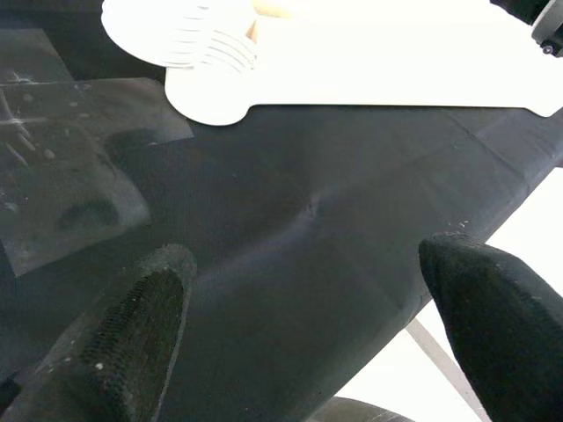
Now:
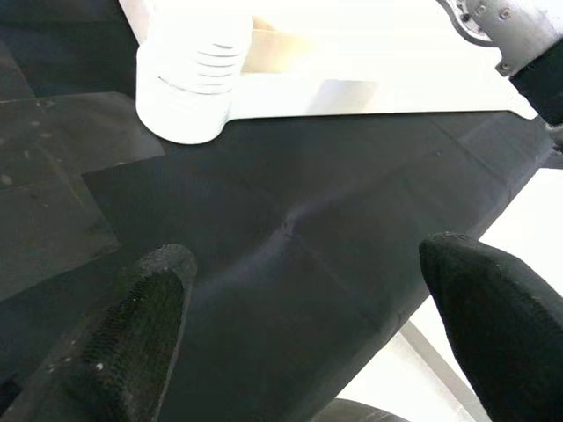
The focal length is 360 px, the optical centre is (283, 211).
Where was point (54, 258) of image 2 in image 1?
[93, 227]
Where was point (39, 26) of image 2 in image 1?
[75, 16]
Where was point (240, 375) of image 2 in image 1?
[269, 343]
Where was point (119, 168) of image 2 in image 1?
[151, 147]
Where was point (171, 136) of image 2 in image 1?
[198, 118]
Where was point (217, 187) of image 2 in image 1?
[244, 169]
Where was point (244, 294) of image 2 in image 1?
[271, 269]
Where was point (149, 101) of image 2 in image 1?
[181, 85]
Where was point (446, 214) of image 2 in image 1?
[464, 203]
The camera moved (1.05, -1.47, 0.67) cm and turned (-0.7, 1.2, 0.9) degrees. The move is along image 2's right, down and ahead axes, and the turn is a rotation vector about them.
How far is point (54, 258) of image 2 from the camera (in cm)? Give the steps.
In image 1: (93, 227)
Lens distortion: small
With the camera's turn undone = (93, 227) rotated by (0.7, -1.2, -0.9) degrees = (84, 226)
Parallax in y = 226 - 258 = -32 px
Pixels from centre = 226 - 211 = 15 px
Depth = (focal length · move down - pixels from centre · move ahead) / parallax = (360 · (-1.47) - 15 · 0.67) / (-32) = (-529.2 - 10.05) / (-32) = -539.25 / (-32) = 16.9 cm
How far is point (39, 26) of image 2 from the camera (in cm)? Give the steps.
In image 1: (75, 16)
Lens distortion: small
With the camera's turn undone = (75, 16) rotated by (0.7, -1.2, -0.9) degrees = (60, 11)
Parallax in x = 60 - 39 = 21 px
Pixels from centre = 60 - 283 = -223 px
Depth = (focal length · move right - pixels from centre · move ahead) / parallax = (360 · 1.05 - (-223) · 0.67) / 21 = (378 - (-149.41)) / 21 = 527.41 / 21 = 25.1 cm
